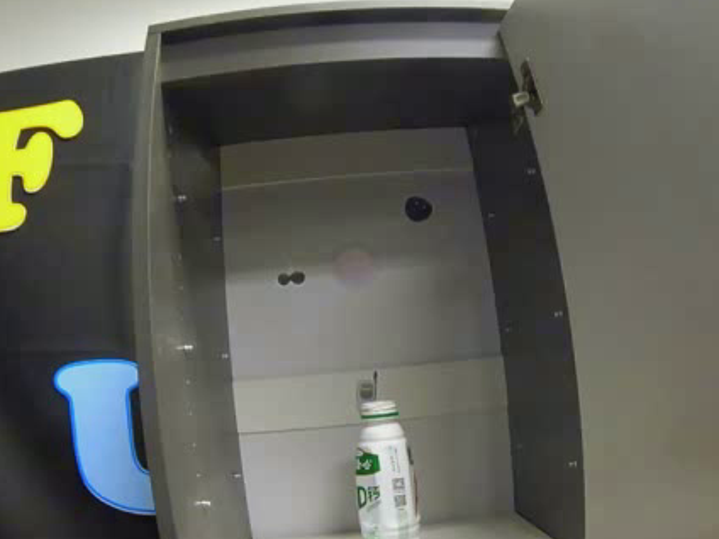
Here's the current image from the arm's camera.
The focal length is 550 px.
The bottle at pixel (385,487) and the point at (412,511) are 4.4 cm apart.
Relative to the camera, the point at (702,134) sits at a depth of 26.1 cm.
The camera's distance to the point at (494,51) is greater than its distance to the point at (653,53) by 22.3 cm.
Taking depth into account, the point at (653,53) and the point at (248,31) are 38.5 cm apart.
